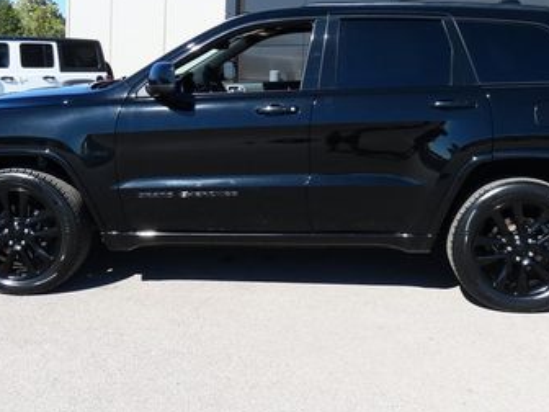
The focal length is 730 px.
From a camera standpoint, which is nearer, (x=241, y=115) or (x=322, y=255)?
(x=241, y=115)

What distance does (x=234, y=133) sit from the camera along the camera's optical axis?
4417 mm

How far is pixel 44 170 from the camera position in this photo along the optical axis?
465 cm

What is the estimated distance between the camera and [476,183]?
449cm

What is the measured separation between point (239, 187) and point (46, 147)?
1.21 metres

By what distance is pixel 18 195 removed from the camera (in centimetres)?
465

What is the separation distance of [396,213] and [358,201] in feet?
0.78

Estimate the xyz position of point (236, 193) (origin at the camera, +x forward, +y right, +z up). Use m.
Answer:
(4.46, -0.23, 0.08)

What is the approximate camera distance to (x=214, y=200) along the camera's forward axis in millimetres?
4472

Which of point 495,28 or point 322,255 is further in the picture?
point 322,255

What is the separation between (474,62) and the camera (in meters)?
4.39

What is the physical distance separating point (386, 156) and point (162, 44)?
1774 centimetres

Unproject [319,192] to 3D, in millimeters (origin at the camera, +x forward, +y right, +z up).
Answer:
(4429, 271, 85)

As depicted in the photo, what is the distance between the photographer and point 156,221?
4558 mm

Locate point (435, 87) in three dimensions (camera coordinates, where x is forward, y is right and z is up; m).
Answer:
(4.39, 0.98, 0.72)

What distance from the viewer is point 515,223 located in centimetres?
441

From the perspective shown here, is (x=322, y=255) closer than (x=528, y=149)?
No

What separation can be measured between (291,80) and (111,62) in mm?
20082

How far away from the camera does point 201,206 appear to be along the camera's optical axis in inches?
177

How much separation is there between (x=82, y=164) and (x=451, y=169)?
2228mm

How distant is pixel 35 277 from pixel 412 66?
270cm
